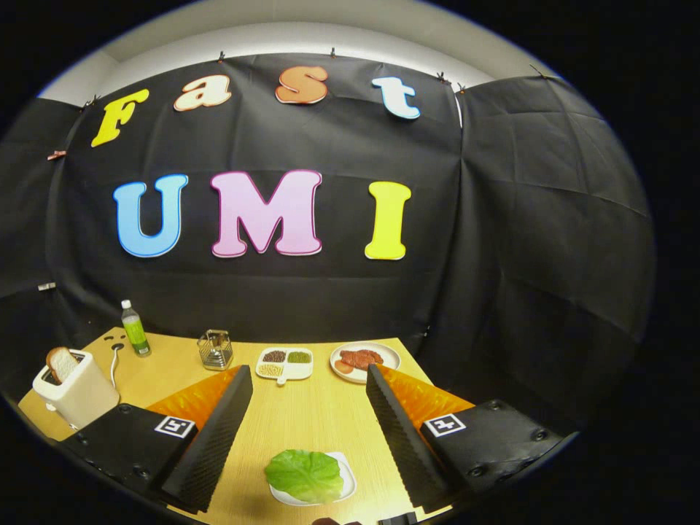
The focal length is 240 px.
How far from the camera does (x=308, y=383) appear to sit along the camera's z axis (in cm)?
54.5

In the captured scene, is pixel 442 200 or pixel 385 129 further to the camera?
pixel 442 200

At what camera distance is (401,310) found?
903mm

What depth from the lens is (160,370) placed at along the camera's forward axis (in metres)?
0.459

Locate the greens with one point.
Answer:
(305,474)

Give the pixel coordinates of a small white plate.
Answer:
(348, 483)

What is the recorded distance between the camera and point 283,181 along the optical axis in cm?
70.2

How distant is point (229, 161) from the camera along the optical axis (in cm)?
64.3

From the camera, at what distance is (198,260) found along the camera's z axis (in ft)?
2.227

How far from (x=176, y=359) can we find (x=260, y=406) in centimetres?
36.1

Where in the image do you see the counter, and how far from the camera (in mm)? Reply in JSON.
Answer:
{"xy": [308, 408], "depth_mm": 441}

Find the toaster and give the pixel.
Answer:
[77,393]

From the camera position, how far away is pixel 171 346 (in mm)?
606

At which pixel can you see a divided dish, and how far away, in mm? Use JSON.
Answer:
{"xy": [285, 364], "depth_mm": 594}

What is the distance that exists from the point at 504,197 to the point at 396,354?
2.379 feet

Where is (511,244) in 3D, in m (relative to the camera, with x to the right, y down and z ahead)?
(0.572, -0.077, 0.699)

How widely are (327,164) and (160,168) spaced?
0.596 metres

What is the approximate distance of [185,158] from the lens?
1.956 ft

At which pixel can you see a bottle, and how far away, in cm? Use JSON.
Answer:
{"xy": [136, 329], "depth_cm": 47.8}

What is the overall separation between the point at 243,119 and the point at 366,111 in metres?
0.441

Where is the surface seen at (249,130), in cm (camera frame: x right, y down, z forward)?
(-31.6, -52.0, 63.6)

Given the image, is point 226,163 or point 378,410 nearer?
point 378,410
